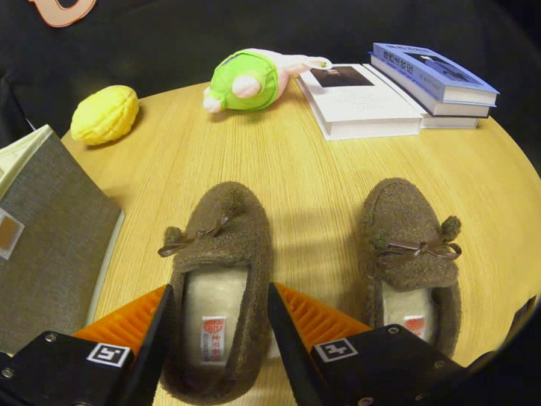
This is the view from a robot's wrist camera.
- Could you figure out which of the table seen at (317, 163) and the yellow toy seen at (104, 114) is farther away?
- the yellow toy
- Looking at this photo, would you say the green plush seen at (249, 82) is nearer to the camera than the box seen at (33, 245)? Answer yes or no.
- no
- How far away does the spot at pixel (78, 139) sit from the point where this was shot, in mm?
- 370 millimeters
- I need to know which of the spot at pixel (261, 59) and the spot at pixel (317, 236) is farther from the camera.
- the spot at pixel (261, 59)
